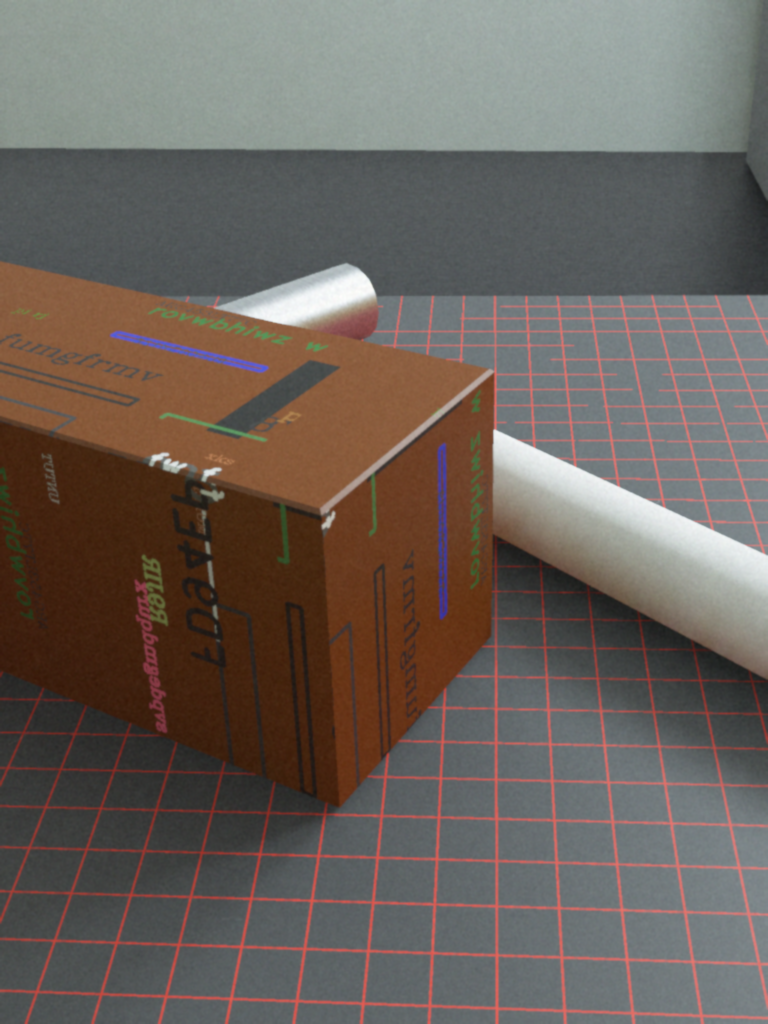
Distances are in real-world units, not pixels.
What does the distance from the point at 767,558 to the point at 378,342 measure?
20.3 centimetres

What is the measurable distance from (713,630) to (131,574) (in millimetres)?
129

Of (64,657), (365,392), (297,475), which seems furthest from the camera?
(64,657)

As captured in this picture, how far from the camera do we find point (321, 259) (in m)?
2.673

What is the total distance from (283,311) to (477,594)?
0.166 m

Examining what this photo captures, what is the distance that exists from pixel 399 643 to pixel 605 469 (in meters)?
0.134

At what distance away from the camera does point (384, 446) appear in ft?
0.866

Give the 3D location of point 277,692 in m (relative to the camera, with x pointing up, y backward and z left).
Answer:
(-0.036, -0.273, 0.021)

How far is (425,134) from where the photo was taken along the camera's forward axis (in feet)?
10.703

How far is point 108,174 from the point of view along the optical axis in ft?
10.468

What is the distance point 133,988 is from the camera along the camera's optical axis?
0.799 ft

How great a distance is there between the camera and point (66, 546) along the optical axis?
0.287 m

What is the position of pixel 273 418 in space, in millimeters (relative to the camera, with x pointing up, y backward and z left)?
(19, -276, 22)

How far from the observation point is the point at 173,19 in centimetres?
319.5

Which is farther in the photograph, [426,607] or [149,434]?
[426,607]

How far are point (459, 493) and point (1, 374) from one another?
102mm

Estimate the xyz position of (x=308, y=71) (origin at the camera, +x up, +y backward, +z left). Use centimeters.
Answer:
(103.2, -321.9, 17.7)

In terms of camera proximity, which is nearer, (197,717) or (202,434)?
(202,434)

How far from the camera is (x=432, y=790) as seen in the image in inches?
11.22

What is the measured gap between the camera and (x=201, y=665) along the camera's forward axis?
282 millimetres

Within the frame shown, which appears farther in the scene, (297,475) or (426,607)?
(426,607)

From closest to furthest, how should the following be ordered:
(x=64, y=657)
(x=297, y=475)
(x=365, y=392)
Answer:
(x=297, y=475)
(x=365, y=392)
(x=64, y=657)

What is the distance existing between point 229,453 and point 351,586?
0.114 feet
